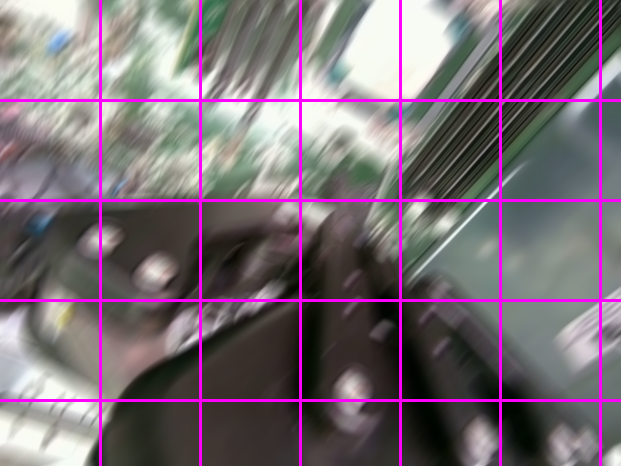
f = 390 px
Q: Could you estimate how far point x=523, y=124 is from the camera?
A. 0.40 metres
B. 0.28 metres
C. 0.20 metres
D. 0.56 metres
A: C.
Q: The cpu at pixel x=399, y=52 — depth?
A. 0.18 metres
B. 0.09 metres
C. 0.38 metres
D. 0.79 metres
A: A.
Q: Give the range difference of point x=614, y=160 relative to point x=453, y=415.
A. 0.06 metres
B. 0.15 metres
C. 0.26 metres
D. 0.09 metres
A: D.
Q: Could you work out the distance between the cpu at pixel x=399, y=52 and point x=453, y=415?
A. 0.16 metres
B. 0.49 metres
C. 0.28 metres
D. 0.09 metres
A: A.
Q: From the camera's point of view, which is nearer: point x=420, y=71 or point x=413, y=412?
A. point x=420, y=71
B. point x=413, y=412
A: B.
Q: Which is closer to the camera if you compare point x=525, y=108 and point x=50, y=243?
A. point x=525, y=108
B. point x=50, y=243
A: B.
